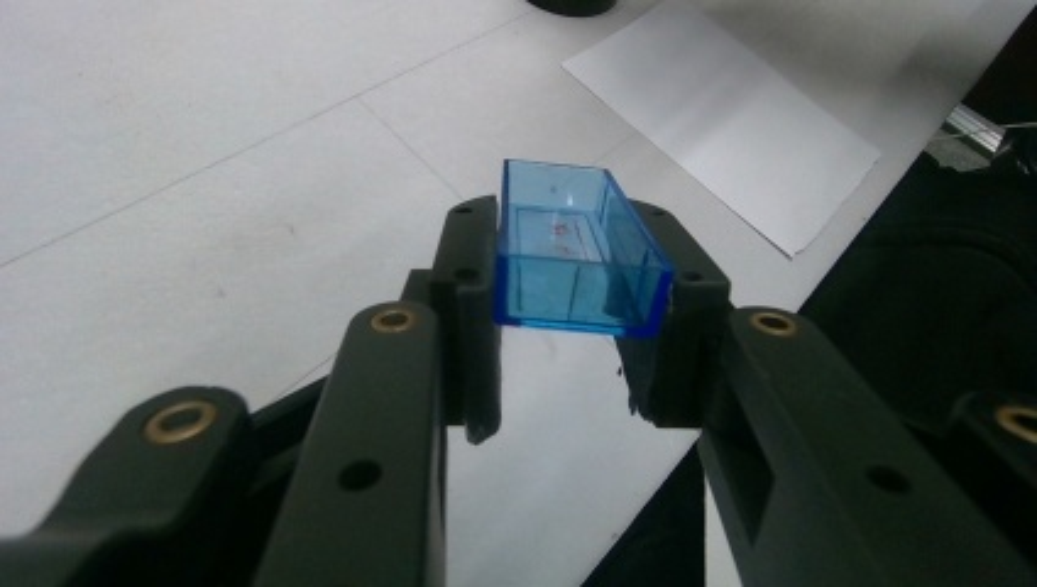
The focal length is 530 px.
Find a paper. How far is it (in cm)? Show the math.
Location: (730, 118)
Edge pixels: (623, 30), (836, 206)
Size in the image = sqrt((836 - 623)**2 + (206 - 30)**2) = 276 px
True size ~ 14.5 cm
Depth = focal length * true size / size in the image = 530 * 14.5 / 276 = 27.8 cm
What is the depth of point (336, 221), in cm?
20.3
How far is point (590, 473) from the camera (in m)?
0.177
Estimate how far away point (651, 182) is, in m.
0.243
